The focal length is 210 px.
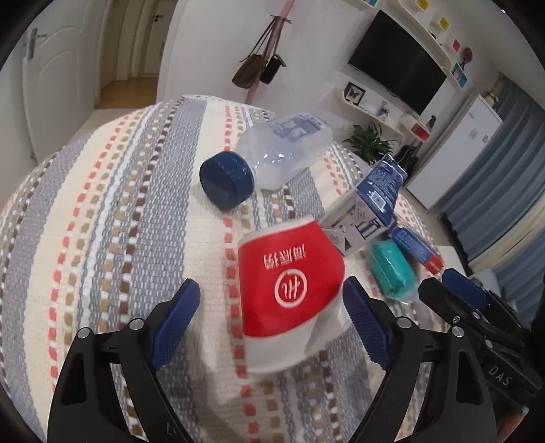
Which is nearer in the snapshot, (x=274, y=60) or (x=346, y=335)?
(x=346, y=335)

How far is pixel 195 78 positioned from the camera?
1.206 m

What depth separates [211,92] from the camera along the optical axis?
1.334 meters

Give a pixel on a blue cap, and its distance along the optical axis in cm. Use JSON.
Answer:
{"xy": [226, 179], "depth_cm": 13.0}

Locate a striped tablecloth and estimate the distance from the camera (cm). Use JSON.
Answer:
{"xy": [102, 204], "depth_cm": 11.5}

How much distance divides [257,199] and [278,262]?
3.35 inches

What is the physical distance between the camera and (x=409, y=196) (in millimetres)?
2219

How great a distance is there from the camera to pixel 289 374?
105mm

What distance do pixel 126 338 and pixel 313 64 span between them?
1791mm

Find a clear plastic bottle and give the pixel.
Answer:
(282, 150)

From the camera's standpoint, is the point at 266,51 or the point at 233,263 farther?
the point at 266,51

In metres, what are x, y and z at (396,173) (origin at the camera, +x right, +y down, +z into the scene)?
(0.126, -0.053, 0.181)

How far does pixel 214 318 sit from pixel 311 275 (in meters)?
0.061

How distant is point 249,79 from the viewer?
1040 millimetres

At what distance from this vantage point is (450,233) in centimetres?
212.4

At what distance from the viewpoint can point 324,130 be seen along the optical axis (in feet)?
0.651

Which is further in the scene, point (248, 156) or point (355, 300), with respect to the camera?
point (248, 156)

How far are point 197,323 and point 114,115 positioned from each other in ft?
6.978

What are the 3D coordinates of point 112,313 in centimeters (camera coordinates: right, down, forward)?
(-9.1, 5.0, 8.5)

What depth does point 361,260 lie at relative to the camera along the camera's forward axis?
0.600 feet
